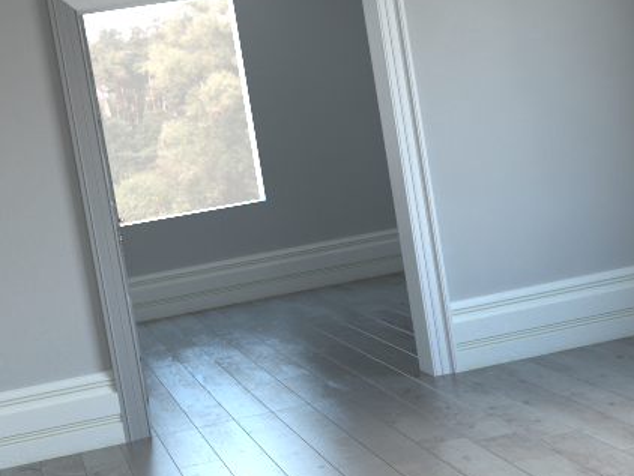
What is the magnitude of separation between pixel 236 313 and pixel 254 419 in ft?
11.9

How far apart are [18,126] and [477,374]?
8.34 ft

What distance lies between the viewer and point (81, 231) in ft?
20.7

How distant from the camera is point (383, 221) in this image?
10.9 metres

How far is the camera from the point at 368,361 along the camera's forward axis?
743cm

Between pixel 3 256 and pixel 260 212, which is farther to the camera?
pixel 260 212

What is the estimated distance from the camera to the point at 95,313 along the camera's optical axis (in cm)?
636

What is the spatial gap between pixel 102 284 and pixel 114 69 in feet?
21.7

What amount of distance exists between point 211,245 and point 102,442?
430 cm

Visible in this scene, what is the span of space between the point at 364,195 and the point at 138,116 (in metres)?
2.91

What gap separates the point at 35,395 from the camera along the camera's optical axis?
6.30 meters

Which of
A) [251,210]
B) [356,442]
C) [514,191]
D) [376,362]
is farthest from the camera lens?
[251,210]

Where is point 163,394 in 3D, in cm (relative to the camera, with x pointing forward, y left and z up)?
(742, 86, -87)

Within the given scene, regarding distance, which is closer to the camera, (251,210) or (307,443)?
(307,443)

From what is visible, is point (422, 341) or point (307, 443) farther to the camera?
point (422, 341)

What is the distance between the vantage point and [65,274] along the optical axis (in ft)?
20.7

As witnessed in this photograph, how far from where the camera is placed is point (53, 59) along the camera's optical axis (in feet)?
20.5

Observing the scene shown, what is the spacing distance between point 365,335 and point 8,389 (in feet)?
8.66

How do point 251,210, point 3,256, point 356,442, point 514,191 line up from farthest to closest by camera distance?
1. point 251,210
2. point 514,191
3. point 3,256
4. point 356,442

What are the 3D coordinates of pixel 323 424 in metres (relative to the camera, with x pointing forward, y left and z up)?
(6.14, -0.03, -0.86)

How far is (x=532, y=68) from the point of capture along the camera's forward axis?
6823 millimetres

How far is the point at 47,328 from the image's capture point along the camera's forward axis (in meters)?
6.31

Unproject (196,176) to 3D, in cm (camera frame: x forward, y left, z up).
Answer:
(1286, 117, 60)
